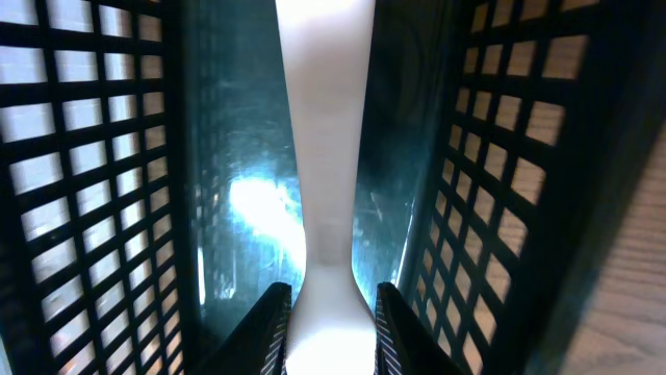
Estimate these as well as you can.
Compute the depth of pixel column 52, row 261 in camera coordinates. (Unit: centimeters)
Around 9.0 centimeters.
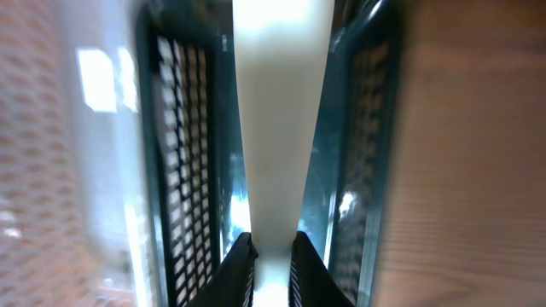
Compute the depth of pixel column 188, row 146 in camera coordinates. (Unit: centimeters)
Around 18.5 centimeters.
